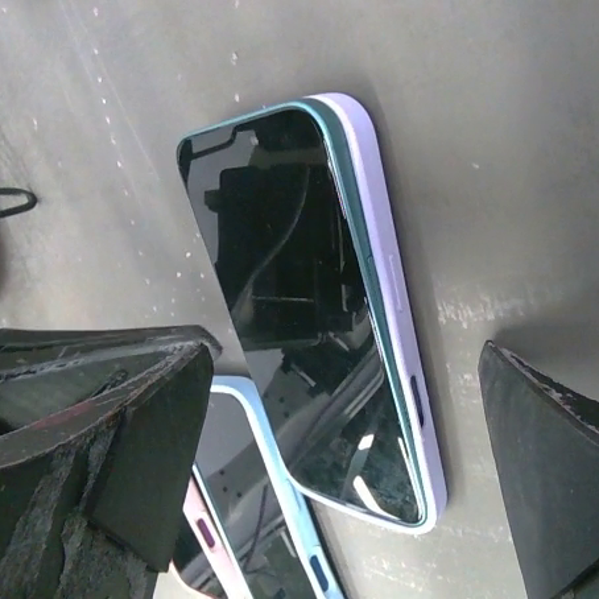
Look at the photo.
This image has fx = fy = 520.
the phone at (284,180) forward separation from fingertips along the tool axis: 1.5 inches.
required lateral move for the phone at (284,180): Left.
